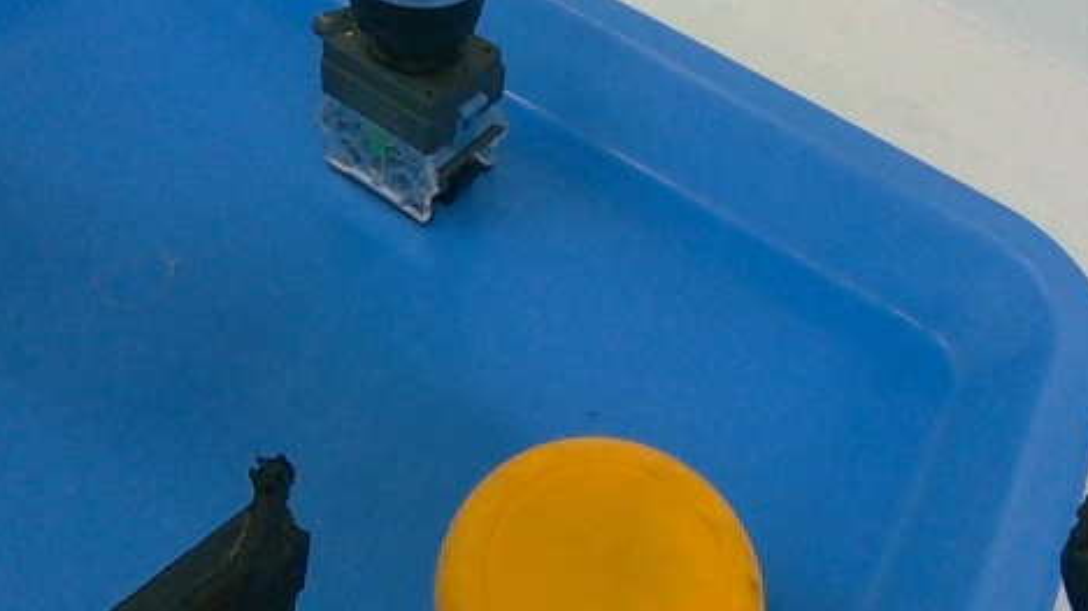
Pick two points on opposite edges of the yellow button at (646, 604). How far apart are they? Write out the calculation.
Real size: about 3.7 cm
Endpoints: (435, 604), (763, 604)
Size in the image = 763 - 435 = 328 px
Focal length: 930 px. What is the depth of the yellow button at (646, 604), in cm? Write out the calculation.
Depth = focal length * real size / size in the image = 930 * 3.7 / 328 = 10.5 cm
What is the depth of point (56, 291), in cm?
19.9
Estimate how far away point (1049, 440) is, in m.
0.188
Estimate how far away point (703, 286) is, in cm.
23.3
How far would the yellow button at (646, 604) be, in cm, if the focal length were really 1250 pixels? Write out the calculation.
Depth = focal length * real size / size in the image = 1250 * 3.7 / 328 = 14.1 cm
